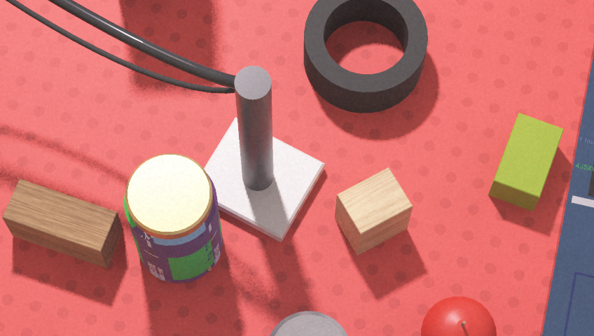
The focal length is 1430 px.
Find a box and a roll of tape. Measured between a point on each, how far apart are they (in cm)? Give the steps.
Box: pixel (526, 162), depth ≈ 124.9 cm
Roll of tape: pixel (360, 85), depth ≈ 126.2 cm
Difference across the image ≈ 15.9 cm
Depth difference = 126.2 - 124.9 = 1.3 cm
Total distance = √(difference across the image² + depth difference²) = √(15.9² + 1.3²) = 16.0 cm
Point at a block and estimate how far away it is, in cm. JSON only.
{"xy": [373, 211], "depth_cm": 120.7}
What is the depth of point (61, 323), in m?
1.235
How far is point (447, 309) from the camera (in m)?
1.186
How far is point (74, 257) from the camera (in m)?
1.254
